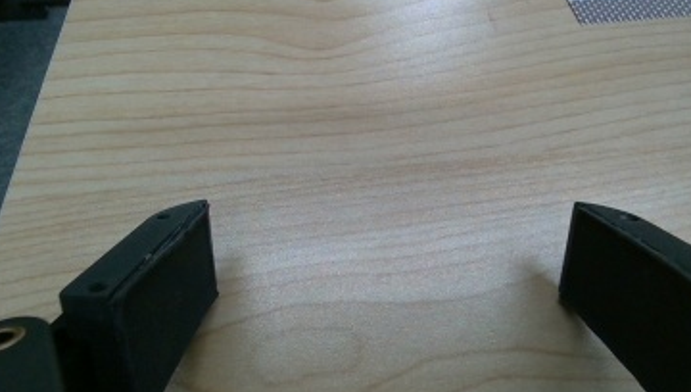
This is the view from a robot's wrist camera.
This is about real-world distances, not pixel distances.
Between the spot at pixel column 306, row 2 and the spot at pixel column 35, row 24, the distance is 1064 millimeters.
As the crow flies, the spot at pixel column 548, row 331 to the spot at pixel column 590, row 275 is 21 millimeters.
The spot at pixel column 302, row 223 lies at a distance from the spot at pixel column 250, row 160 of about 25 millimeters.
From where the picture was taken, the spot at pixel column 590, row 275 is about 79 millimeters away.
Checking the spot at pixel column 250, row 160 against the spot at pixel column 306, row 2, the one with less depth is the spot at pixel column 250, row 160.
